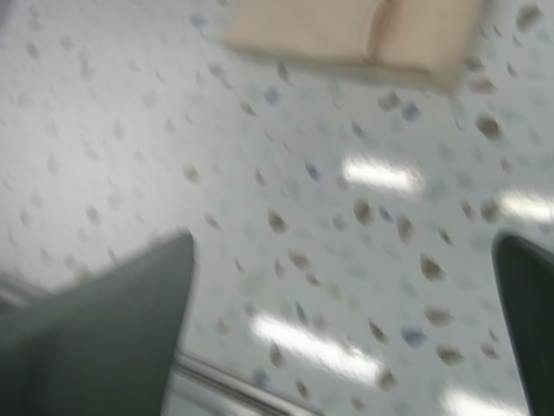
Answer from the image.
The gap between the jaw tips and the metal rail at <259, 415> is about 369 mm.
